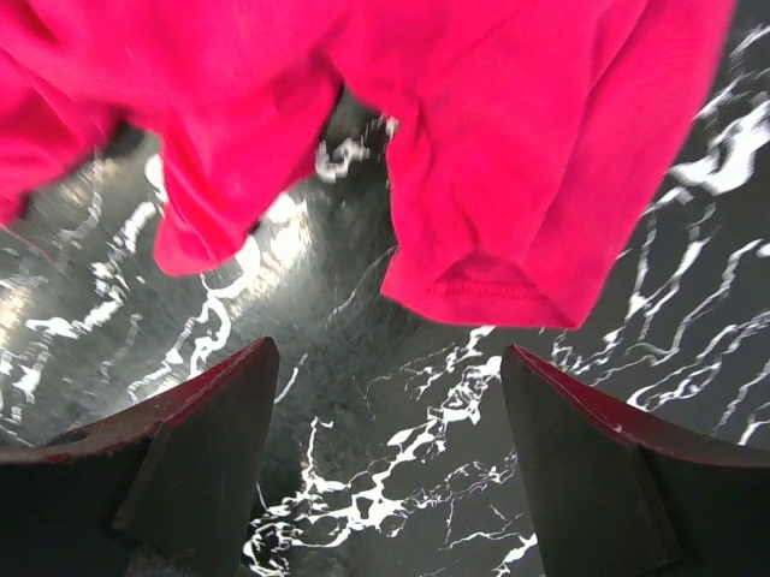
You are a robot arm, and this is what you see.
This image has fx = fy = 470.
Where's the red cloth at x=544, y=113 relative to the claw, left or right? right
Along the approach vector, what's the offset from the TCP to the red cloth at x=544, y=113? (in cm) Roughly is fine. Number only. 8
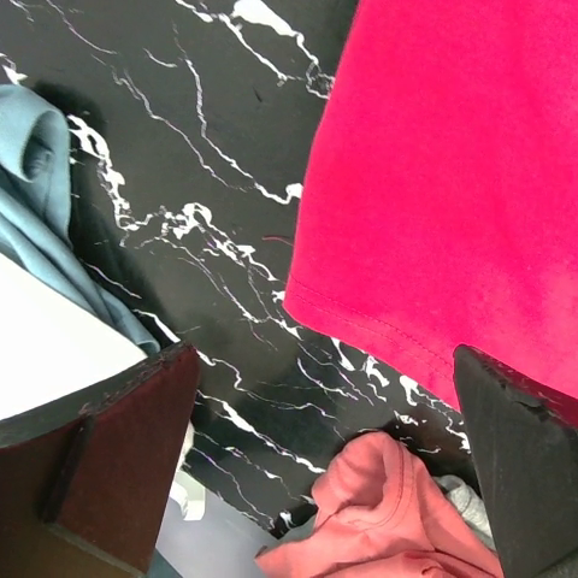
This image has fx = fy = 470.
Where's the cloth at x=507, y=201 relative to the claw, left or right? right
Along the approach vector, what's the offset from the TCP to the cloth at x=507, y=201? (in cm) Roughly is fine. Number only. 6
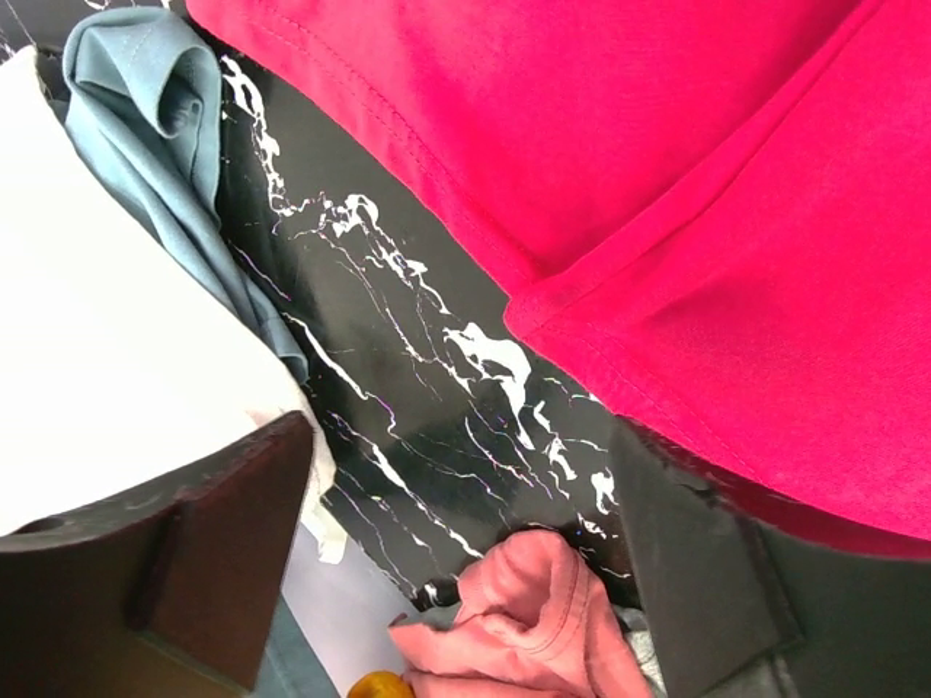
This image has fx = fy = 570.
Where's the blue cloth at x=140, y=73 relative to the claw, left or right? left
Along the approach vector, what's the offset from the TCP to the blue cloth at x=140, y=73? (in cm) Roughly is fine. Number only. 14
